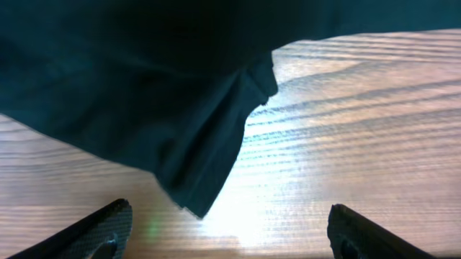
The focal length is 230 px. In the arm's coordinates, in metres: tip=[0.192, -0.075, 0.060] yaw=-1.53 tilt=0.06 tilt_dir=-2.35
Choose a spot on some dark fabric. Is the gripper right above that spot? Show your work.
Dark fabric: at (137, 78)
Spot straight below the gripper: (226, 136)
Error right in the image: about -0.055 m
Error up in the image: about 0.034 m
Image right, in the arm's axes = (cos(yaw), sin(yaw)) = (cos(-1.53), sin(-1.53)) = (0.041, -0.999)
Image up, in the arm's axes = (-sin(yaw), cos(yaw)) = (0.999, 0.041)
Move = error right * image right + error up * image up = -0.055 * (0.041, -0.999) + 0.034 * (0.999, 0.041) = (0.032, 0.056) m
Target = tip + move = (0.192, -0.075) + (0.032, 0.056) = (0.224, -0.019) m
Length of the move = sqrt(0.032^2 + 0.056^2) = 0.064 m
Lined up (within 0.02 m)? 0.064 >= 0.02, so no
